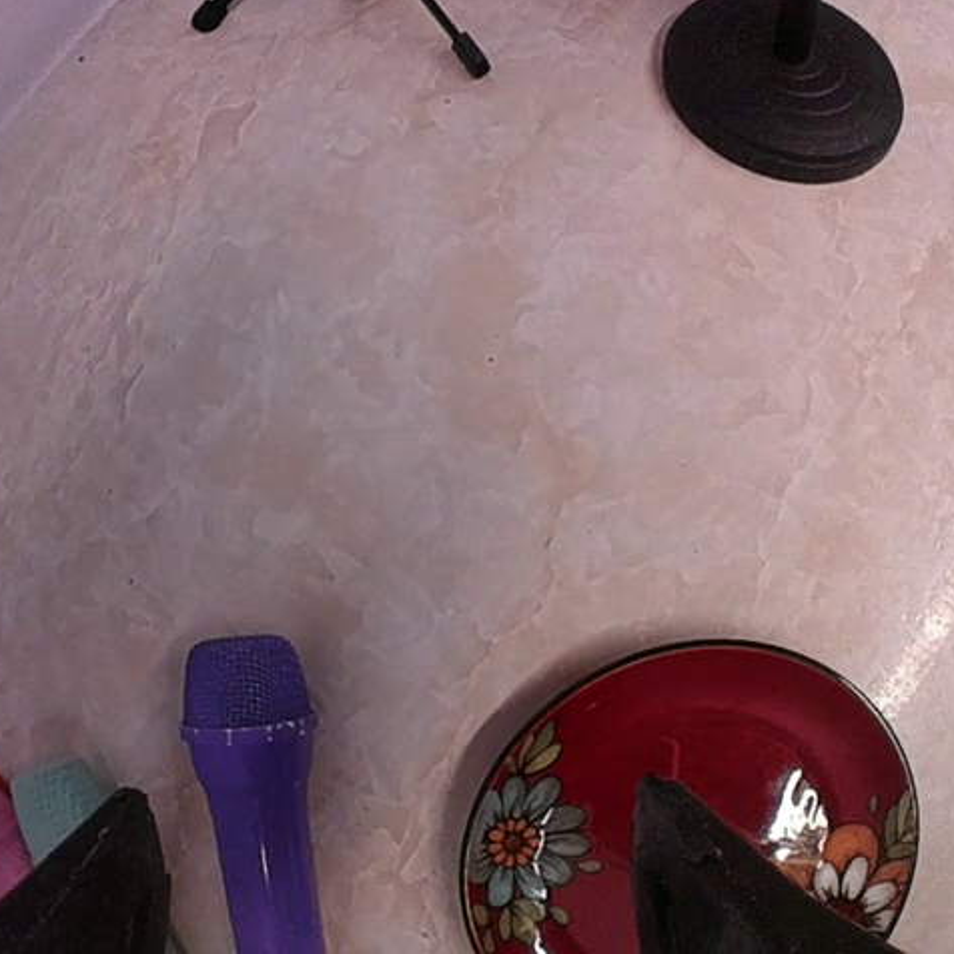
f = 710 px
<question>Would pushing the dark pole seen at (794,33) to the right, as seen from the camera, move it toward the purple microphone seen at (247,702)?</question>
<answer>no</answer>
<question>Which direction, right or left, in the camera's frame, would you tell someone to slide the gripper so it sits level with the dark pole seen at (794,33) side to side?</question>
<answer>right</answer>
